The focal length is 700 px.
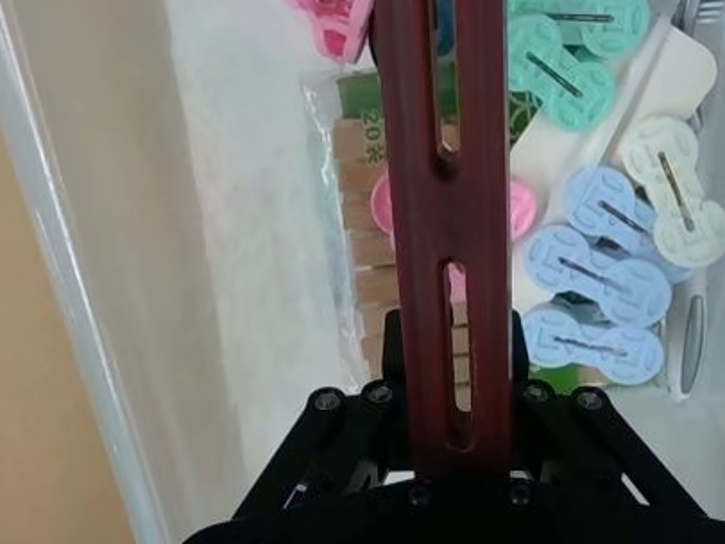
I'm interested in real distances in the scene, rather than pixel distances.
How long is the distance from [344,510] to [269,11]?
236mm

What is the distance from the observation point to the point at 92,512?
0.507m

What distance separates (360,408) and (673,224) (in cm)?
17.0

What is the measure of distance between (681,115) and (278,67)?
167 mm

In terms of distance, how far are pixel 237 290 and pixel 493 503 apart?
25.9cm

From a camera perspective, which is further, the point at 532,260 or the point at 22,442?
the point at 22,442

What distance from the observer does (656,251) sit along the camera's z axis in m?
0.266

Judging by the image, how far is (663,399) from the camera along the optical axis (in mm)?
325

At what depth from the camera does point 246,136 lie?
32.4 cm

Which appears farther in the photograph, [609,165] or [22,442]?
[22,442]

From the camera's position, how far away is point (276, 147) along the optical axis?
1.058ft

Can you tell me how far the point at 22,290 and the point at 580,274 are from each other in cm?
33.8

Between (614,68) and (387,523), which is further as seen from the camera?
(614,68)

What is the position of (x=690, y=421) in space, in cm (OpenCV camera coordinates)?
(15.8, 7.2, 32.9)

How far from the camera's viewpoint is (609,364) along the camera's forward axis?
285mm

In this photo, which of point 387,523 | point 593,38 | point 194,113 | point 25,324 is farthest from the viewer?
point 25,324

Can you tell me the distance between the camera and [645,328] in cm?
27.8

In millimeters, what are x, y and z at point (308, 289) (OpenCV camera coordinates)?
(-26, 8, 353)

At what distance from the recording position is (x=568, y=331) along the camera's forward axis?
0.283 metres

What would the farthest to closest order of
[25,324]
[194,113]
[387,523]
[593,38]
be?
[25,324] > [194,113] > [593,38] > [387,523]

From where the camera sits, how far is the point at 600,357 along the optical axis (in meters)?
0.284

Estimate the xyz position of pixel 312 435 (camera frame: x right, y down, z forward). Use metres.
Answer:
(-0.010, 0.034, 0.146)

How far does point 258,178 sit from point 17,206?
174 mm
